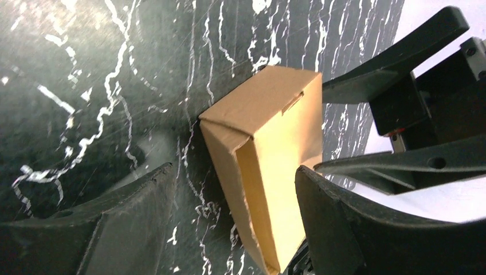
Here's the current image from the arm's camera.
<question>I need to line up with the paper box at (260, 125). How far sideways? [cm] Positive means left.</question>
<answer>-1.6</answer>
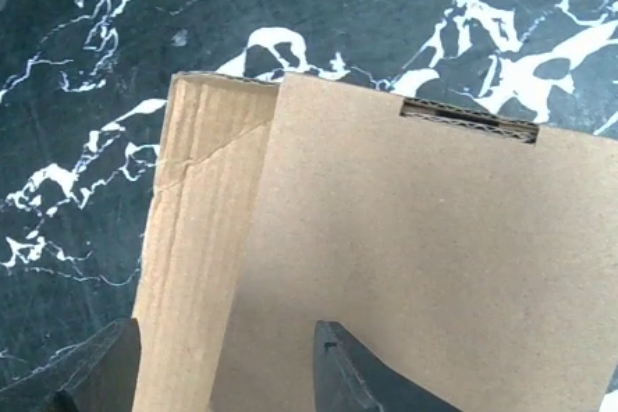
<question>I need to line up with the box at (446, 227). How far sideways? [cm] Count left as positive.</question>
<answer>-5.2</answer>
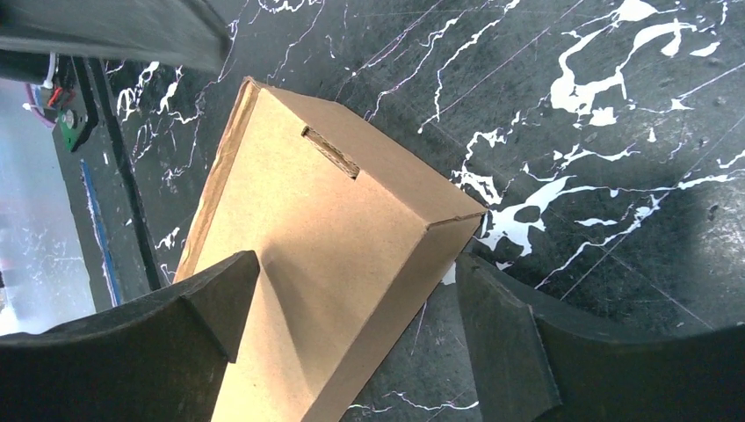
<question>I need to line up with the box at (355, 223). How far sideways? [cm] Positive means left.</question>
<answer>-0.2</answer>
